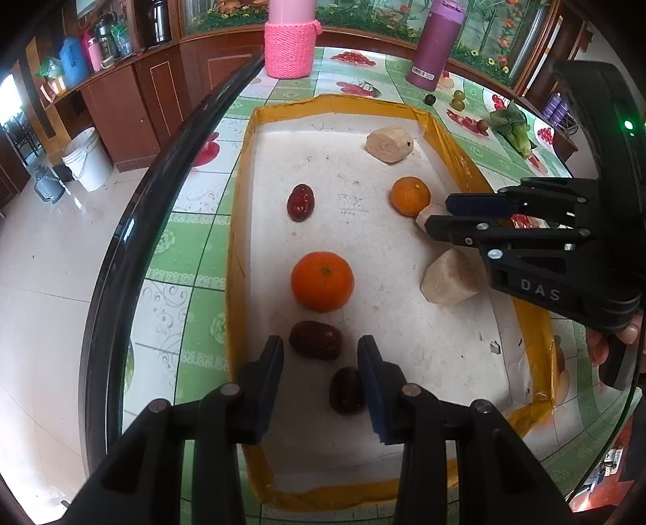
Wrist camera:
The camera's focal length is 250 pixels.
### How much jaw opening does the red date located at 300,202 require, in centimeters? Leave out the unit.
2.0

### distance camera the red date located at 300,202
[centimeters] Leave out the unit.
16.5

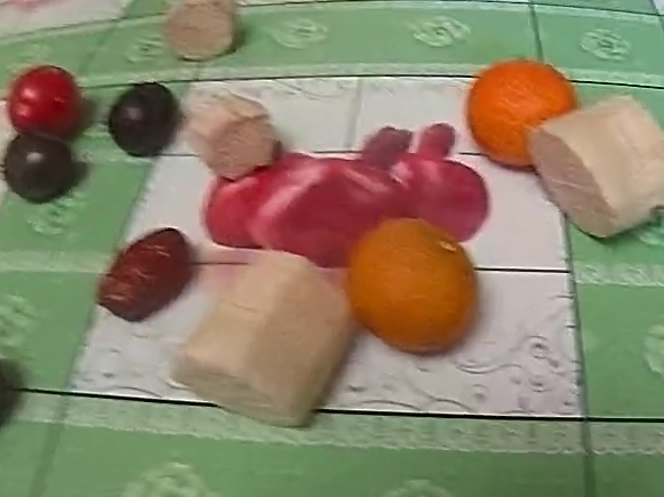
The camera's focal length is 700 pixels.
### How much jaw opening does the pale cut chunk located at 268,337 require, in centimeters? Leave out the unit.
3.3

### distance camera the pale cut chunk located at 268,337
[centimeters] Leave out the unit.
14.9

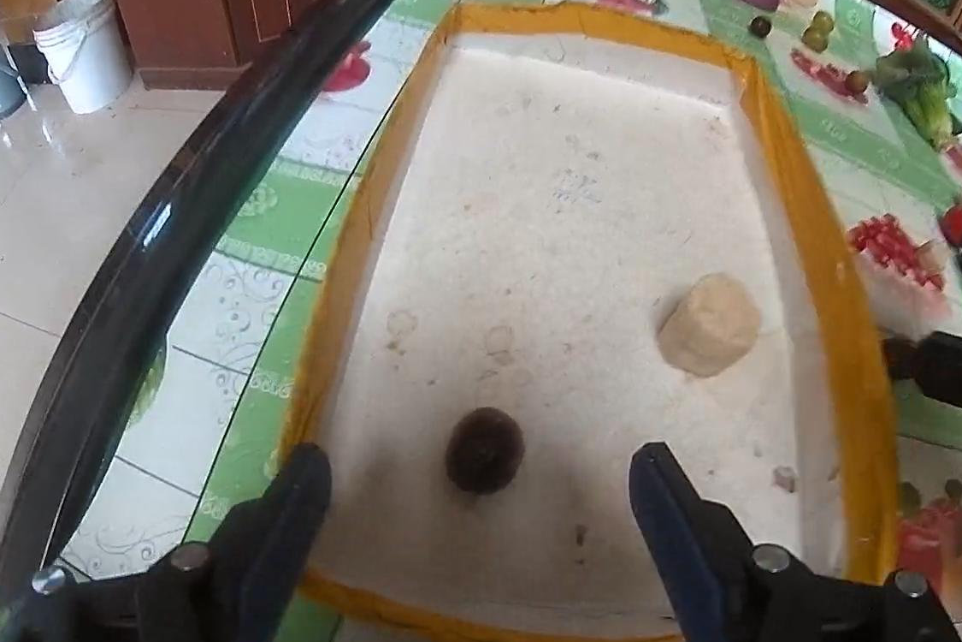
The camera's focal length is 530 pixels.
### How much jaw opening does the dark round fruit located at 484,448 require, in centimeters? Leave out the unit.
2.3

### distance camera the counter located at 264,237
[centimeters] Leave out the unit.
20.9

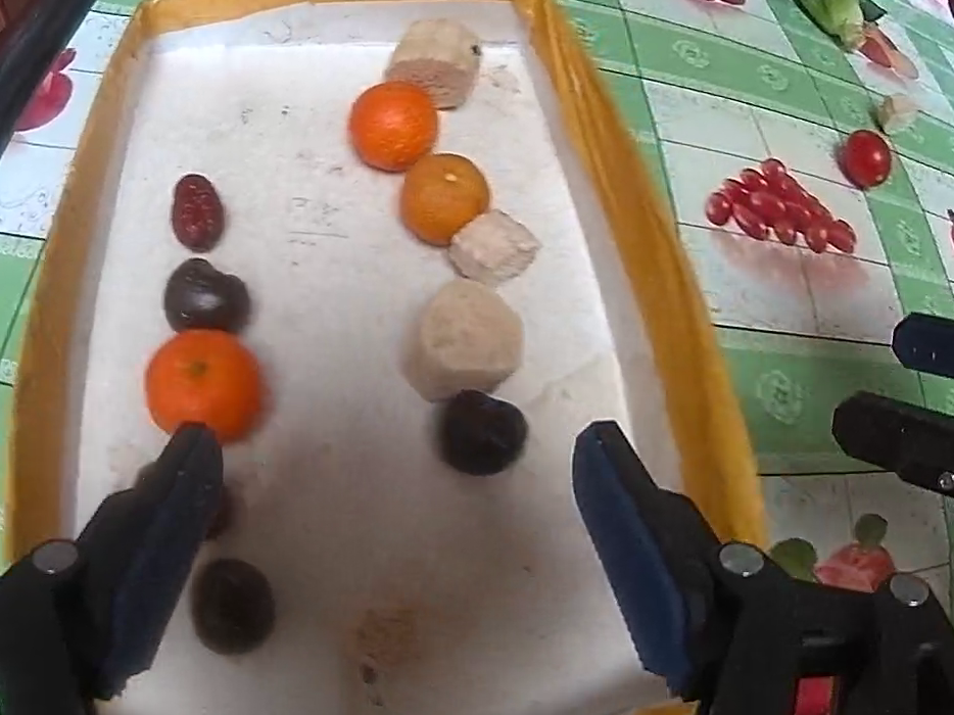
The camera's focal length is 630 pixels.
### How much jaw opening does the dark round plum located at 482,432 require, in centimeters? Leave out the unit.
2.8

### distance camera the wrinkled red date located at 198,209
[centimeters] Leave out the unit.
21.0

